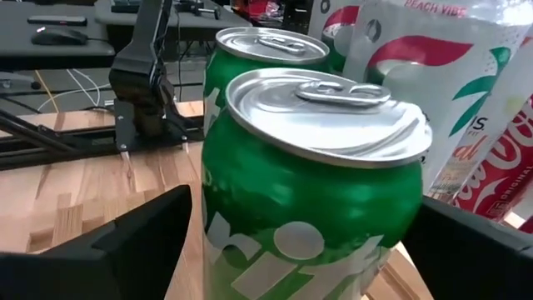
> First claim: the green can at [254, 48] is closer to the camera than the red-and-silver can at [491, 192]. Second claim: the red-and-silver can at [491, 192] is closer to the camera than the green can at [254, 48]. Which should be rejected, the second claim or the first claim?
the second claim
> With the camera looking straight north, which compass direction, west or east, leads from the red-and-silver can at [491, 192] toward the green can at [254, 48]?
west
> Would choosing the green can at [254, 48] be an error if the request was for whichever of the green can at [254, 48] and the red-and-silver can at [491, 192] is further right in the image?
yes
